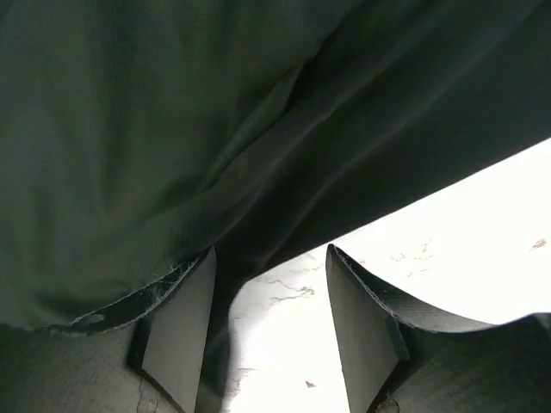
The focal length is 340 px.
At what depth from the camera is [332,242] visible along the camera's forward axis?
0.178 meters

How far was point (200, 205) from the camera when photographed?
5.81 inches

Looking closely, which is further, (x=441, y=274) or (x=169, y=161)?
(x=441, y=274)

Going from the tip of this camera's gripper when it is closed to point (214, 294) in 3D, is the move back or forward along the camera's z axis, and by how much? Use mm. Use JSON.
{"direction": "forward", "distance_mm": 31}

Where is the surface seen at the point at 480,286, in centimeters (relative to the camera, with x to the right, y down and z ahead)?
(12.8, 4.9, 20.6)

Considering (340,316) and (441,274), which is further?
(441,274)

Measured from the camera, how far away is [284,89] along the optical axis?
0.136 meters

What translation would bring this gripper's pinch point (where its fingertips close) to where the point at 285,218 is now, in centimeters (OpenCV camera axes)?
(0.7, -1.5, 1.3)

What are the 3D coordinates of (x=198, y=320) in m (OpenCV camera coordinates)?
(-0.026, 0.039, 0.116)

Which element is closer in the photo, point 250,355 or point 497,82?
point 497,82

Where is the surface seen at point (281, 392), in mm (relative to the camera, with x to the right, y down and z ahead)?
(6, 128, 232)

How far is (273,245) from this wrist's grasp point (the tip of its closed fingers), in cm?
1.8

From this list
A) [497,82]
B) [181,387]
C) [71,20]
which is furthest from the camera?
[497,82]

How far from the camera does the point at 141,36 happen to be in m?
0.123

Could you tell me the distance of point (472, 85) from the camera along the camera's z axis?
5.87 inches

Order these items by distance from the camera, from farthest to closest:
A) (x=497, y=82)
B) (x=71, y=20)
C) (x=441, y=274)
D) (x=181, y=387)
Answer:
(x=441, y=274)
(x=497, y=82)
(x=71, y=20)
(x=181, y=387)

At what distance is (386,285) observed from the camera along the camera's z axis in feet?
0.318

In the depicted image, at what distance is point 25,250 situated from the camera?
0.154 metres

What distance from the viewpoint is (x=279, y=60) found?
131 mm

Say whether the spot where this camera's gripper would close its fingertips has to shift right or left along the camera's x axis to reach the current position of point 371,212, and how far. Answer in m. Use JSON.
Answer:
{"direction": "right", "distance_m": 0.051}

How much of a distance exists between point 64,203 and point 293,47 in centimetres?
11.8

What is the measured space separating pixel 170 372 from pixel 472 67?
16.4 cm

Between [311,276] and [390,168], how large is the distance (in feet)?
0.239

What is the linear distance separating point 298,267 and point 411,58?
0.373 ft

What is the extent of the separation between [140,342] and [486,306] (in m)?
0.224

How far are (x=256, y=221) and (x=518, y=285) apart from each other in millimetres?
174

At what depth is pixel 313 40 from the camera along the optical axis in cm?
12.9
